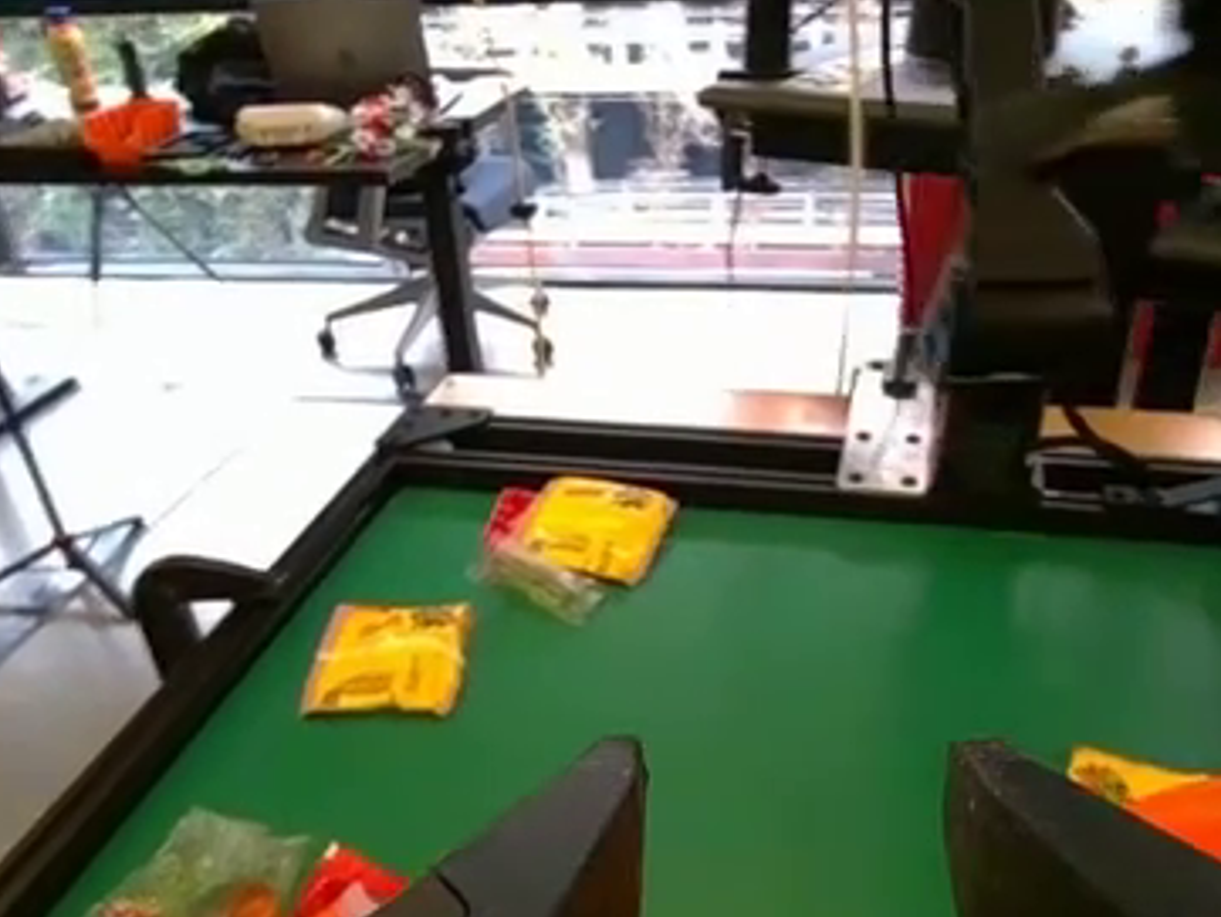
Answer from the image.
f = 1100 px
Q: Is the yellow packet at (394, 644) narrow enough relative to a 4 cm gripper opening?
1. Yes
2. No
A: 2
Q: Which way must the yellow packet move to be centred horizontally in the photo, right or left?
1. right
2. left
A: 1
